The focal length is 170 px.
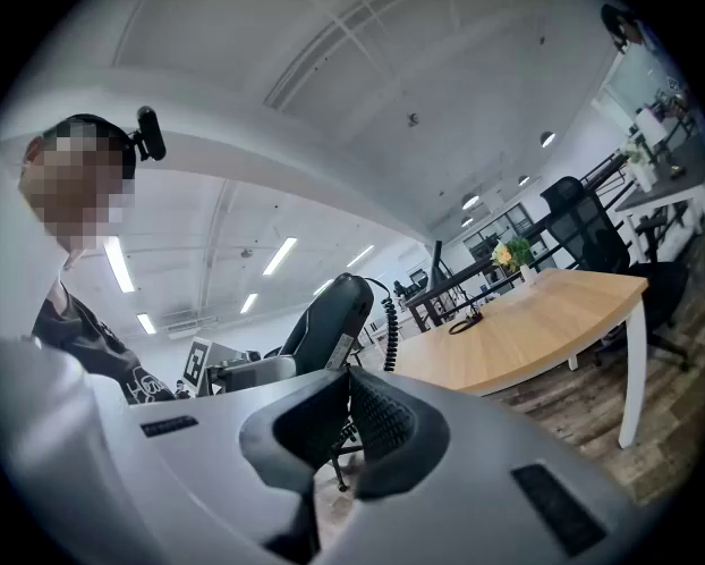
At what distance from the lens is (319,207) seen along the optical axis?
10.725ft

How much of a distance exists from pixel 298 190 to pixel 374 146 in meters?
1.989

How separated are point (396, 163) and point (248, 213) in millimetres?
2745

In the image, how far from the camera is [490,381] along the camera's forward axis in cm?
35.5

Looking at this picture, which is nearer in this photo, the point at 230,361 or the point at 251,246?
the point at 230,361

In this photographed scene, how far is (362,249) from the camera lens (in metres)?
5.306

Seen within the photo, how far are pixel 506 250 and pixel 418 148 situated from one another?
9.893 feet

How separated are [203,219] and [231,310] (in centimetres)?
301.4

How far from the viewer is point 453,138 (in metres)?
2.572

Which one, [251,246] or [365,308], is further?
[251,246]

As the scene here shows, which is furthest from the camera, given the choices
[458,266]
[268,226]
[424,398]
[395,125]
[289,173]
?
[458,266]

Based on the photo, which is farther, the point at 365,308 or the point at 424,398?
the point at 365,308

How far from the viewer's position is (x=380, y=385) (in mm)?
83

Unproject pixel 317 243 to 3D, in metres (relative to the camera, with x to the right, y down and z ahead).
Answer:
(-0.874, -0.989, 4.224)

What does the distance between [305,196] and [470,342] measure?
146.5 cm

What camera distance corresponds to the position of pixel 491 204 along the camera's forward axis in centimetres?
468.1

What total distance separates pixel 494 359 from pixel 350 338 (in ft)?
1.832

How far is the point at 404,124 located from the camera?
209.4 centimetres

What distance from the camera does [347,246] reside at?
16.215 feet

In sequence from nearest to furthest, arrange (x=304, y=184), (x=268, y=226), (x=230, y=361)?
1. (x=230, y=361)
2. (x=304, y=184)
3. (x=268, y=226)

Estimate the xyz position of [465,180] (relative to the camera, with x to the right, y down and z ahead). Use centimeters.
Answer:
(315.9, -284.0, 387.4)

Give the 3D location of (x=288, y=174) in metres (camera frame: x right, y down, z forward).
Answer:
(-0.434, -0.733, 1.008)

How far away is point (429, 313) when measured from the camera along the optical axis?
1.340 meters
